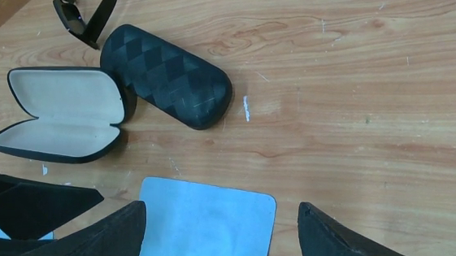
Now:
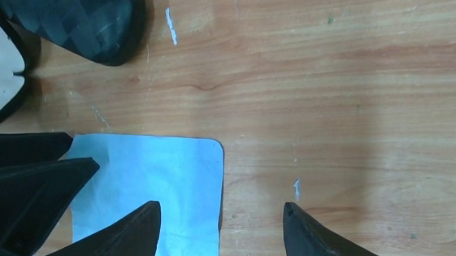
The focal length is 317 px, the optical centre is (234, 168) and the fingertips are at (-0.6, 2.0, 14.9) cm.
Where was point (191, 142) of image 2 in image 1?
[250, 195]
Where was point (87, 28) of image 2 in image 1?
[189, 101]
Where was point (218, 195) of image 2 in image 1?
[267, 240]
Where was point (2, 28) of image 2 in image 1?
[119, 91]
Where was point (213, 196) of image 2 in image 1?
[262, 240]
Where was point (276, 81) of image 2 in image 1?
[324, 157]
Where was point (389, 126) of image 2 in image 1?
[408, 200]
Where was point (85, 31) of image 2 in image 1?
[187, 102]
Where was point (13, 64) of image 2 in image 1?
[112, 118]
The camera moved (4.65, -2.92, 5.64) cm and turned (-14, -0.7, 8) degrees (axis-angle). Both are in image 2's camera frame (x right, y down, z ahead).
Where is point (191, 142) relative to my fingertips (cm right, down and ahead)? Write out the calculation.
In image 1: (250, 195)
Lens distortion: small
Corrected for the turn = (250, 195) rotated by (14, 0.7, -8) degrees = (252, 114)
Parallax in x = 252 - 191 = 61 px
Pixels from centre = 252 - 234 = 18 px
Depth = (focal length · move right - pixels from centre · move ahead) / parallax = (317 · 4.65 - 18 · 5.64) / 61 = (1474.05 - 101.52) / 61 = 1372.53 / 61 = 22.5 cm
Right of the camera = (x - centre x) · depth / focal length = (191 - 234) · 22.5 / 317 = -3.1 cm
Down from the camera = (y - centre y) · depth / focal length = (142 - 168) · 22.5 / 317 = -1.8 cm
From the fingertips = (right, down, depth) - fingertips = (-3.1, -1.8, 22.5) - (-0.6, 2.0, 14.9) = (-2.5, -3.8, 7.6) cm
Between the fingers? no
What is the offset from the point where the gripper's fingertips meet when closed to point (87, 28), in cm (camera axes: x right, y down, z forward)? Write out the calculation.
In image 1: (189, 101)
Lens distortion: small
Corrected for the turn = (189, 101) rotated by (14, 0.7, -8) degrees = (174, 22)
Parallax in x = 174 - 87 = 87 px
Pixels from centre = 174 - 234 = -60 px
Depth = (focal length · move right - pixels from centre · move ahead) / parallax = (317 · 4.65 - (-60) · 5.64) / 87 = (1474.05 - (-338.4)) / 87 = 1812.45 / 87 = 20.8 cm
Right of the camera ≈ -9.8 cm
Down from the camera ≈ -9.3 cm
From the fingertips = (right, down, depth) - fingertips = (-9.8, -9.3, 20.8) - (-0.6, 2.0, 14.9) = (-9.2, -11.3, 5.9) cm
Between the fingers? no
